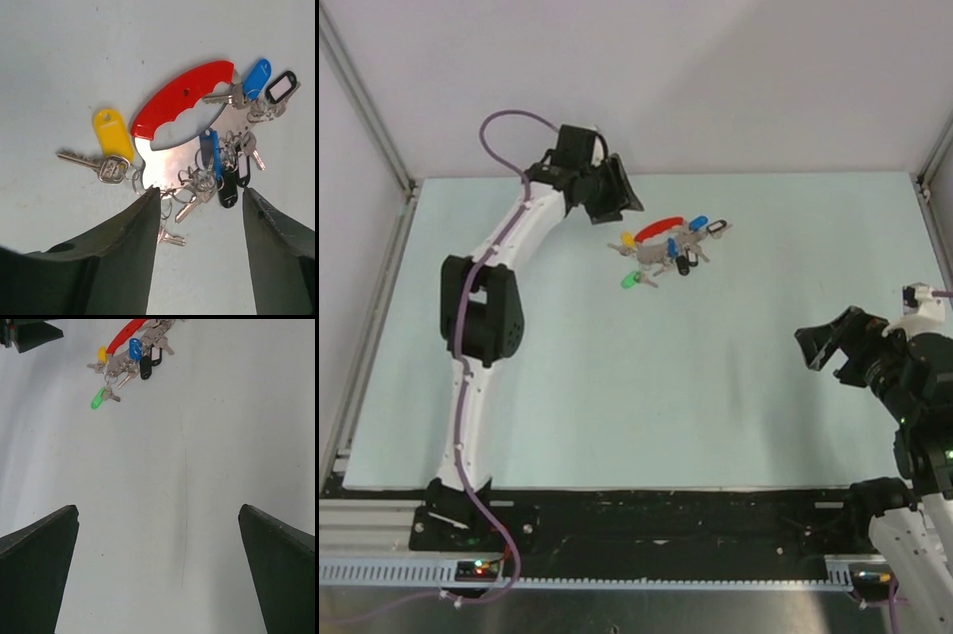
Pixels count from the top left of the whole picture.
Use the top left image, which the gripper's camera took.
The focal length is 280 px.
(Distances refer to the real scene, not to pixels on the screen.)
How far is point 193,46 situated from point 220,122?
0.245ft

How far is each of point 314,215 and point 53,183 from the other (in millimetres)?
338

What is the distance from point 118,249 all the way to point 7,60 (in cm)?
16.5

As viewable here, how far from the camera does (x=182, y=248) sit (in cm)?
28.4

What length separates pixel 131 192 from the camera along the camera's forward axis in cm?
24.9

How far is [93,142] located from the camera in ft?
0.74

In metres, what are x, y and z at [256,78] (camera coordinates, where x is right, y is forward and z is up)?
(0.098, 0.269, 0.080)

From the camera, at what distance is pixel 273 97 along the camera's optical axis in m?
0.29

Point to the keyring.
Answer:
(113, 169)

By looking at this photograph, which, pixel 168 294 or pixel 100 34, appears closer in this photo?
pixel 100 34

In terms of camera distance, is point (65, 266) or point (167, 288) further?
point (167, 288)

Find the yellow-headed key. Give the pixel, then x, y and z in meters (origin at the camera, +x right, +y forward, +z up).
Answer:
[113,135], at (-0.033, 0.229, 0.018)

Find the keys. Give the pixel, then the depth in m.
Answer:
(213,177), 0.281 m

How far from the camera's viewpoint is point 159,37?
0.748 ft

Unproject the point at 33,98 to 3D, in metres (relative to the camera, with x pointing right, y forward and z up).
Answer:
(-0.082, 0.204, 0.039)

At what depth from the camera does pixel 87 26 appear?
206 millimetres

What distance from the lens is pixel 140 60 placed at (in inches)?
8.90

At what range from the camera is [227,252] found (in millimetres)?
312

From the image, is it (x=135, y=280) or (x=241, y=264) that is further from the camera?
(x=241, y=264)

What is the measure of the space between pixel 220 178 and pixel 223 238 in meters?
0.07
